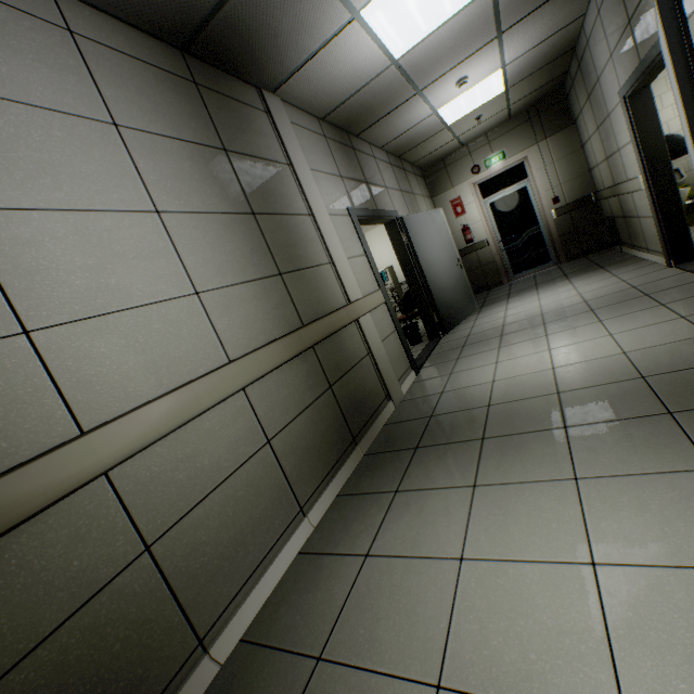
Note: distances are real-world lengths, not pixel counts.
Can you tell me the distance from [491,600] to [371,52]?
14.1 ft

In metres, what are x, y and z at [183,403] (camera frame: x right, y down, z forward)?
(-0.80, 0.28, 1.69)

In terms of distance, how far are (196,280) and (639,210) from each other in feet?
19.4

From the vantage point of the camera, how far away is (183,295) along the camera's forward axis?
192cm

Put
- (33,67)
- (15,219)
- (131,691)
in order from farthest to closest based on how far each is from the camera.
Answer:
1. (33,67)
2. (15,219)
3. (131,691)

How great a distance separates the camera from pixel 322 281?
317 centimetres

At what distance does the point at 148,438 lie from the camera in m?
1.51

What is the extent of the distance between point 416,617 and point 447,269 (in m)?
5.59

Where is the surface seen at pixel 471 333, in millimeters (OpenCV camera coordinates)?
(1881, -205, 5258)

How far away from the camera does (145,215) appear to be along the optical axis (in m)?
1.87

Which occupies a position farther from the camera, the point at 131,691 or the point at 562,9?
the point at 562,9

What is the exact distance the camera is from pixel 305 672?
1350mm

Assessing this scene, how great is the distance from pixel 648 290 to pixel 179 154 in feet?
15.6

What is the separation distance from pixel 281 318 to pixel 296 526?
1.39m

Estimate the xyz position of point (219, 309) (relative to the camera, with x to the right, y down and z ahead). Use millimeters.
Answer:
(-772, -227, 2102)

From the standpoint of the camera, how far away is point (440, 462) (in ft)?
7.65

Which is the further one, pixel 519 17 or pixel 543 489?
pixel 519 17

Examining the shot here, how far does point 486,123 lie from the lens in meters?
6.91

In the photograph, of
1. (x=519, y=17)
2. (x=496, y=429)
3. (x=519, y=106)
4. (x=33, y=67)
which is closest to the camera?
(x=33, y=67)

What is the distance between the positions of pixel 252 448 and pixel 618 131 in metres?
6.00

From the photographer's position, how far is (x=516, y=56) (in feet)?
15.4

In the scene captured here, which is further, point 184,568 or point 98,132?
point 98,132

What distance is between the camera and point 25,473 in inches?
45.8
